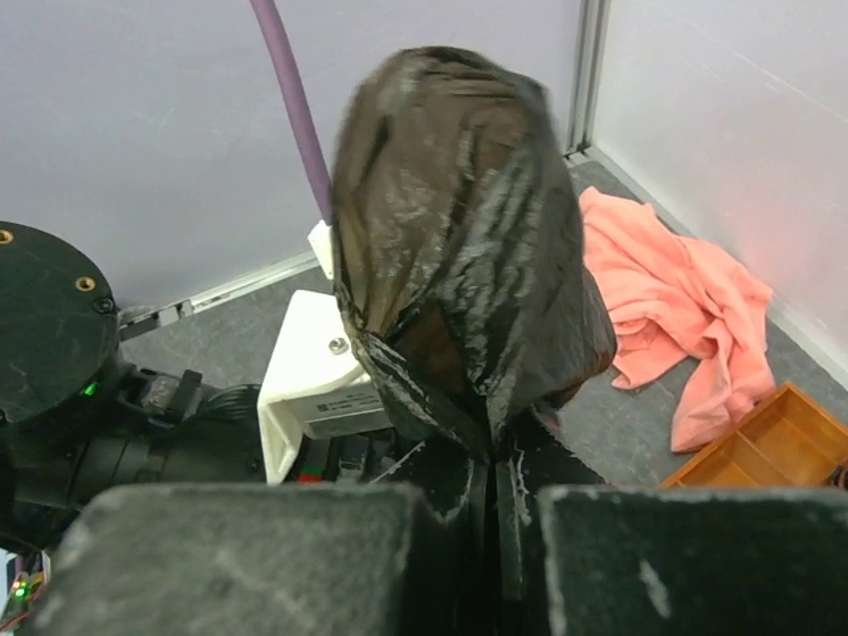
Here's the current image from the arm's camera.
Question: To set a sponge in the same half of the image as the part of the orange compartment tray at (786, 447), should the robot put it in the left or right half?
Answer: right

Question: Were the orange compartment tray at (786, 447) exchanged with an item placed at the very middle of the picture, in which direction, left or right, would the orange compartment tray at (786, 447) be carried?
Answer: left

